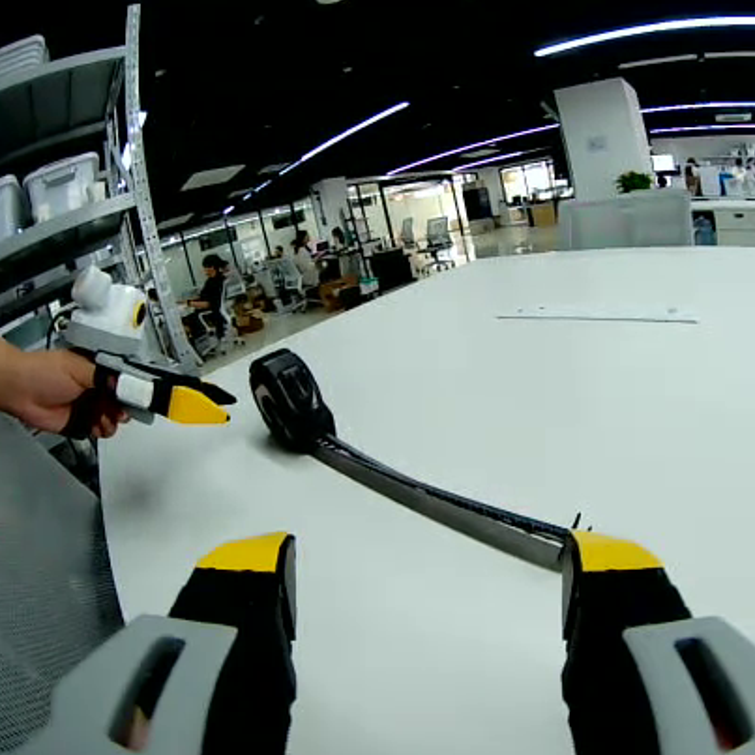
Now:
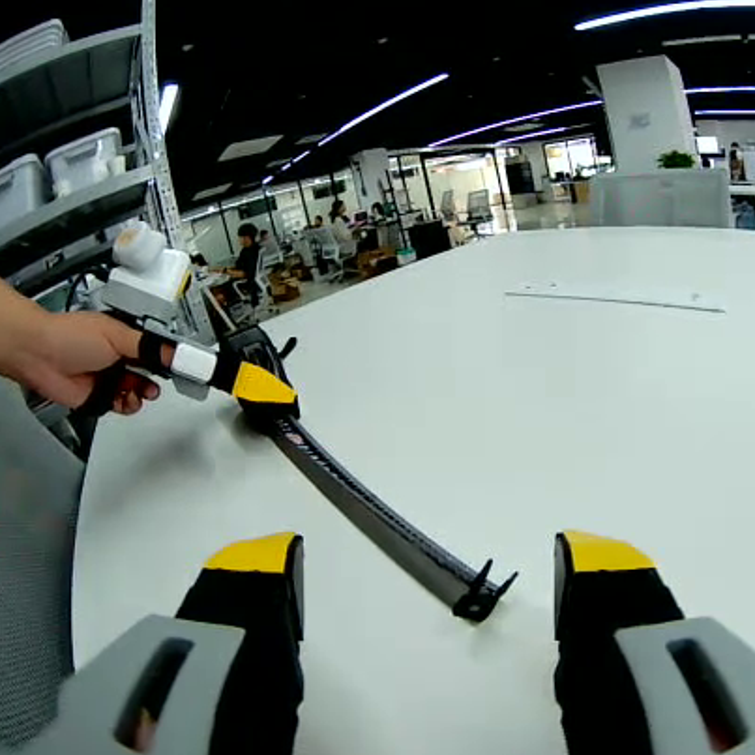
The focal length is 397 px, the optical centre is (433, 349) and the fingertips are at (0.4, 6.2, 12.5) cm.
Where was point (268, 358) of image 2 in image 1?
[308, 380]
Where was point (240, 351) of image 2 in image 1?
[277, 374]
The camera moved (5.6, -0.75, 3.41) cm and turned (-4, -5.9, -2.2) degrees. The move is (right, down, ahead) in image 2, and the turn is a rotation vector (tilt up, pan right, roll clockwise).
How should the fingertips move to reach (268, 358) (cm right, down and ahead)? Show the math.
Same point in image 1: (308, 380)
Lens distortion: small
With the camera's turn undone = (308, 380) rotated by (4, 5.9, 2.2) degrees = (351, 348)
Disparity in x = 351 - 268 = 83 px
Pixels from centre = 351 - 433 = -82 px
Depth = (focal length × move right - pixels from centre × move ahead) / disparity = (397 × 5.6 - (-82) × 3.41) / 83 = (2223.2 - (-279.62)) / 83 = 2502.82 / 83 = 30.2 cm
Right of the camera ≈ -13.3 cm
Down from the camera ≈ 0.8 cm
From the fingertips = (right, down, depth) - fingertips = (-13.3, 0.8, 30.2) - (0.4, 6.2, 12.5) = (-13.7, -5.4, 17.7) cm
Between the fingers? no
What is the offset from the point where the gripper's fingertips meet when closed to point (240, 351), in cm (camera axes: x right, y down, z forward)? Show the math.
Same point in image 1: (277, 374)
Lens distortion: too large to triangulate
Depth ≈ 30.0 cm
Right of the camera ≈ -15.9 cm
Down from the camera ≈ 0.2 cm
From the fingertips = (right, down, depth) - fingertips = (-15.9, 0.2, 30.0) - (0.4, 6.2, 12.5) = (-16.3, -6.0, 17.5) cm
Between the fingers? no
